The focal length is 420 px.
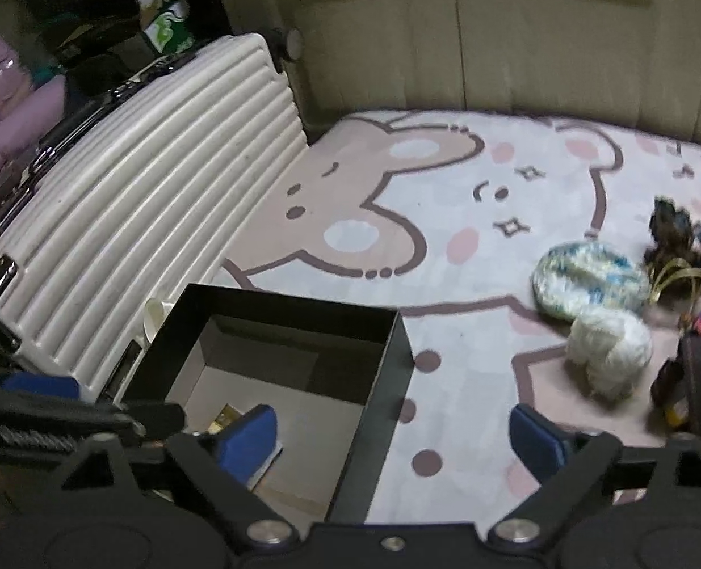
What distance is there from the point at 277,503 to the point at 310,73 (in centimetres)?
61.2

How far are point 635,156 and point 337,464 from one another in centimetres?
49.3

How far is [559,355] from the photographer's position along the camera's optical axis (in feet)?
0.959

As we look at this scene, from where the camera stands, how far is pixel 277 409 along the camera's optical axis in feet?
1.071

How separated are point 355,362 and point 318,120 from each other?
1.647ft

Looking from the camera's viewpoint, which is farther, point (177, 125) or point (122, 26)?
point (122, 26)

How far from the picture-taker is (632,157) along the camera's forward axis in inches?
16.81

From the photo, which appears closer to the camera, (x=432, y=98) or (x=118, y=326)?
(x=118, y=326)

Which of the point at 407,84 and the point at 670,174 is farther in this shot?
the point at 407,84

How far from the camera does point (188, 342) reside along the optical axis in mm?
358

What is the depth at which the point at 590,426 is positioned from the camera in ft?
0.820

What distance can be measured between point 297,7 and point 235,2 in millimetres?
114

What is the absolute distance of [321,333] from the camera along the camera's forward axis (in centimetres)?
33.5

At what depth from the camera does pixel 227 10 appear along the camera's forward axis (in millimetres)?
573

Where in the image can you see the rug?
[445, 185]

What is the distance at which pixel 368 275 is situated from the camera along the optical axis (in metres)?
0.397

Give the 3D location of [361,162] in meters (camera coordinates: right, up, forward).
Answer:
(0.012, 0.159, 0.535)

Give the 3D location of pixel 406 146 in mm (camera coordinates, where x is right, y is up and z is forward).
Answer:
(71, 184, 534)
